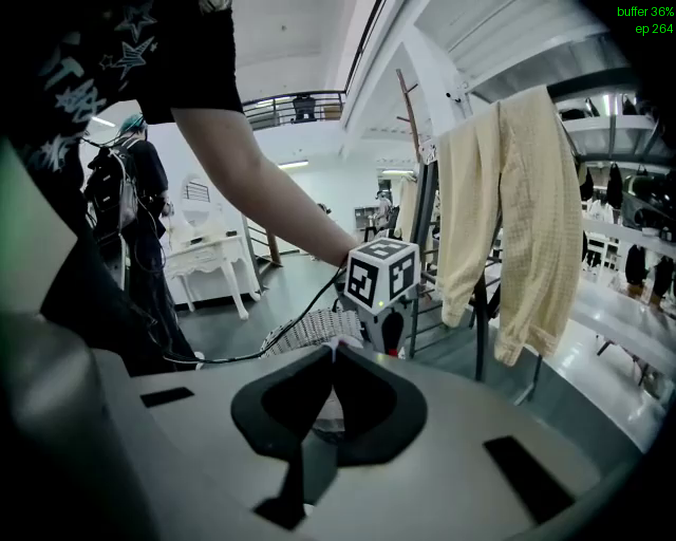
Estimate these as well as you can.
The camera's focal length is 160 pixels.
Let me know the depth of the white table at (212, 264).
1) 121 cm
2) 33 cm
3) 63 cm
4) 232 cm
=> 1
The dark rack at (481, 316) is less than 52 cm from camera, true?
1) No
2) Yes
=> 2
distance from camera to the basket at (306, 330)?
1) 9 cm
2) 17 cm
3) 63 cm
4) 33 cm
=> 3
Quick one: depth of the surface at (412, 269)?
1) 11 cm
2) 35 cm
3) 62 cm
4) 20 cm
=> 4
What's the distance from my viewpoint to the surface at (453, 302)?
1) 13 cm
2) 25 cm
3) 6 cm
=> 2
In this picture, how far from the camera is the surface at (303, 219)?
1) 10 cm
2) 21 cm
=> 2
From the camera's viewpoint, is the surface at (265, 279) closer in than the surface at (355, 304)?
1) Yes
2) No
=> 2
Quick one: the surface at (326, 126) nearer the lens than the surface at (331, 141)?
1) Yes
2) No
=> 1
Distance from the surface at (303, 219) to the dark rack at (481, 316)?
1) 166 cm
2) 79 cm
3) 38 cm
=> 3
